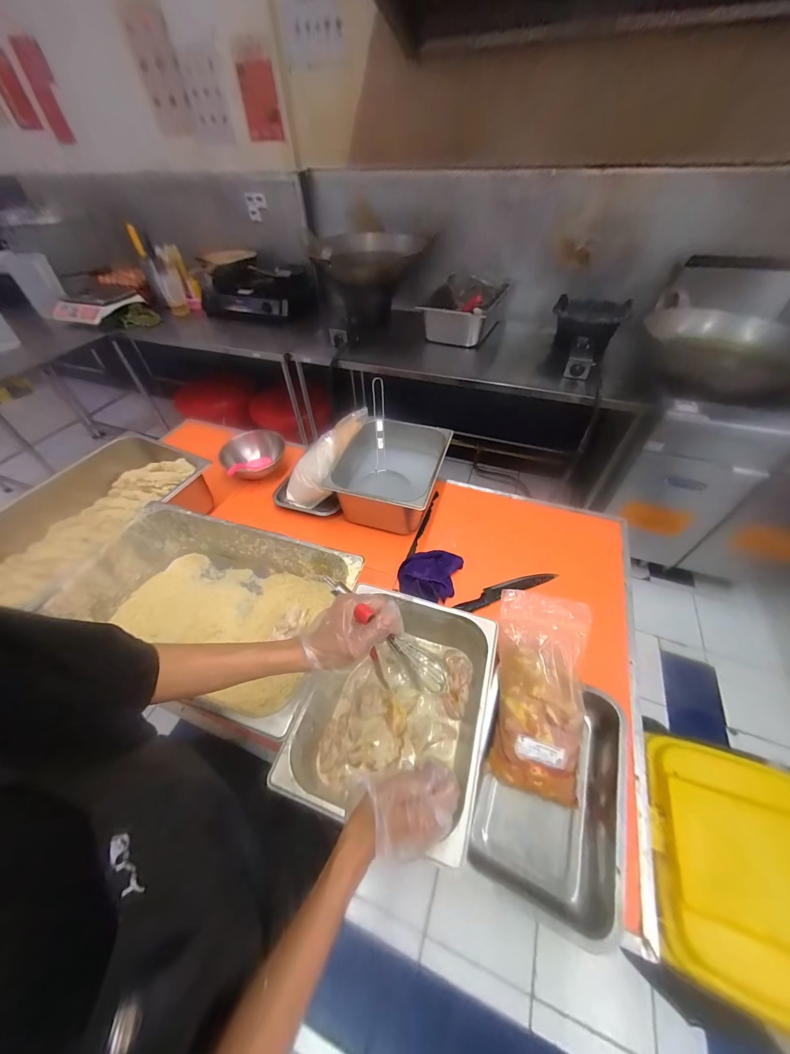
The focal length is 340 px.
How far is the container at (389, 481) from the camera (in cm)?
92.1
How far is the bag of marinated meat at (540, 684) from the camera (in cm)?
55.0
